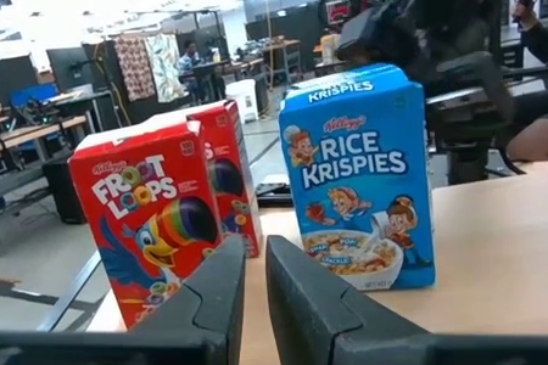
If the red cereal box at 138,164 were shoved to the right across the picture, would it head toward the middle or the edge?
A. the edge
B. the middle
B. the middle

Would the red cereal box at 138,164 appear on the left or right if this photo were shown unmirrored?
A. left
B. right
A. left

